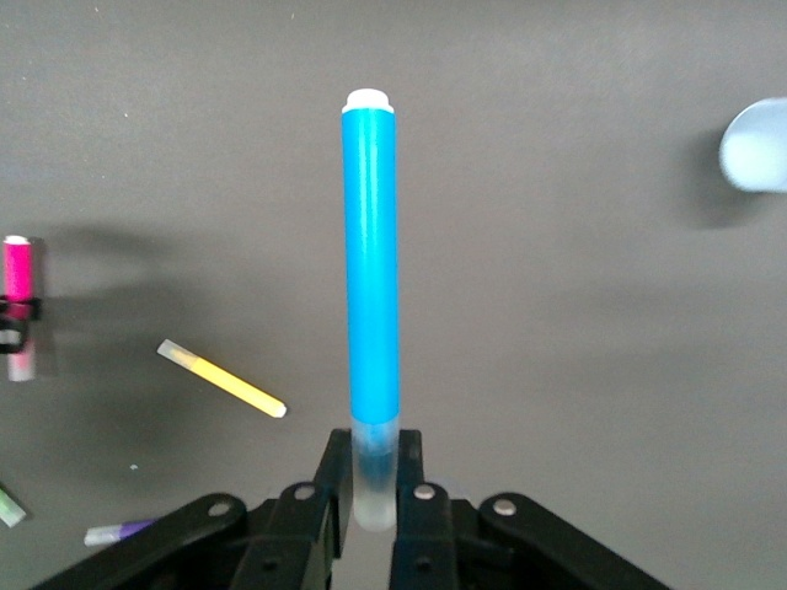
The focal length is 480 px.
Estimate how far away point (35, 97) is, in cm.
40.1
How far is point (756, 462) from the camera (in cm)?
52.6
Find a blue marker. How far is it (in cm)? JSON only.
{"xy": [367, 116], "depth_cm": 11.9}
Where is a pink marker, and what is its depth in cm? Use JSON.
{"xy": [17, 248], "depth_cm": 41.8}
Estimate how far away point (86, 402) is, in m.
0.466
